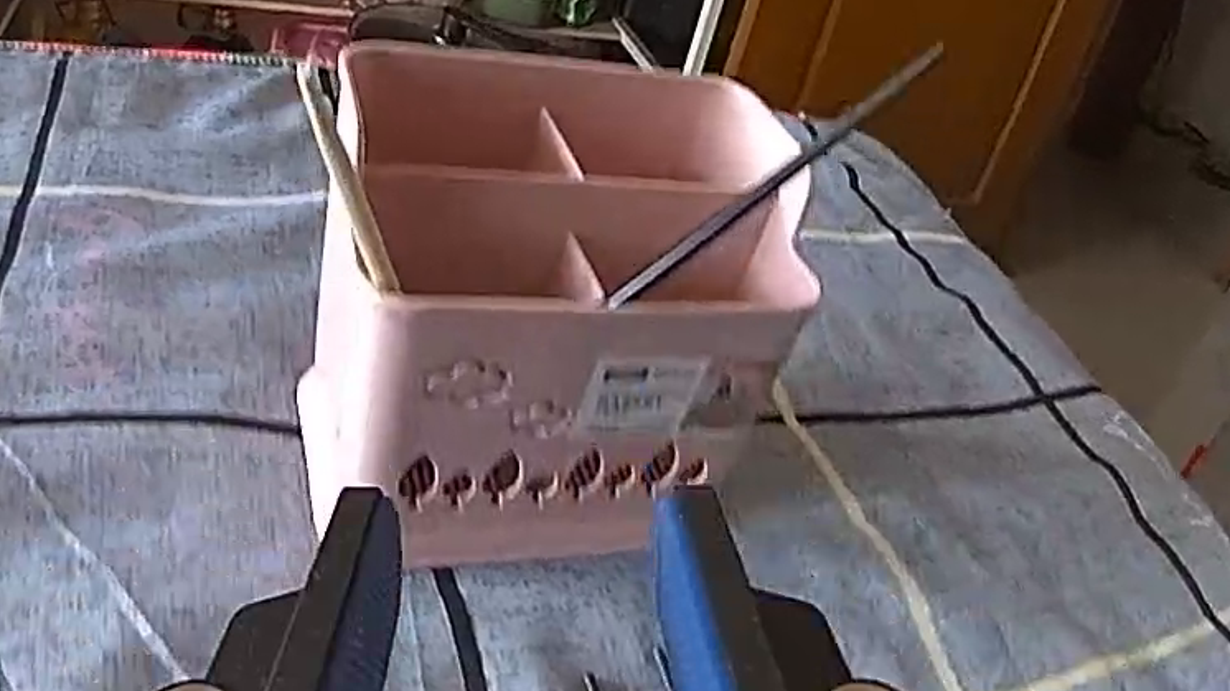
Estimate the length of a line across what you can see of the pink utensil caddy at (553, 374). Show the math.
Actual span ~ 17.3 cm
Opposite edges: (531, 557), (592, 65)
Span in pixels = sqrt((592 - 531)**2 + (557 - 65)**2) = 496 px
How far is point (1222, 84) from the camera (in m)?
3.160
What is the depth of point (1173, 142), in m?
3.186
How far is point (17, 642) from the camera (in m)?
0.257
